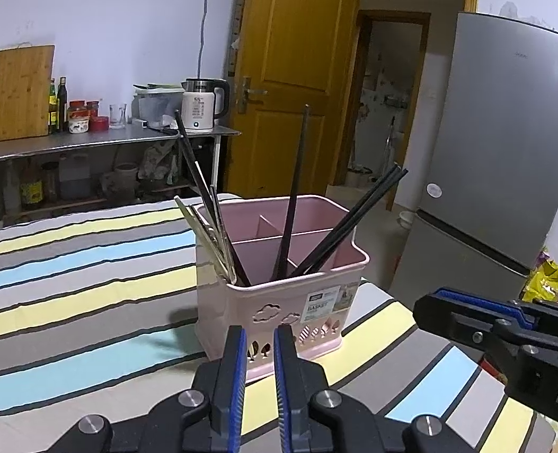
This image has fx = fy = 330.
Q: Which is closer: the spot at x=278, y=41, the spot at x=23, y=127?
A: spot at x=23, y=127
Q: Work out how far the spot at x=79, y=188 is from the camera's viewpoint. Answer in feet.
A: 4.4
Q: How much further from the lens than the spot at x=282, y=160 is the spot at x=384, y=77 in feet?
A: 5.6
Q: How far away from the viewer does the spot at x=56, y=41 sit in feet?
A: 3.6
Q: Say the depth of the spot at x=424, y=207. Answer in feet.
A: 3.7
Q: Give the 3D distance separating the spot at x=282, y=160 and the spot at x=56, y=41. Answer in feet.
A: 4.6
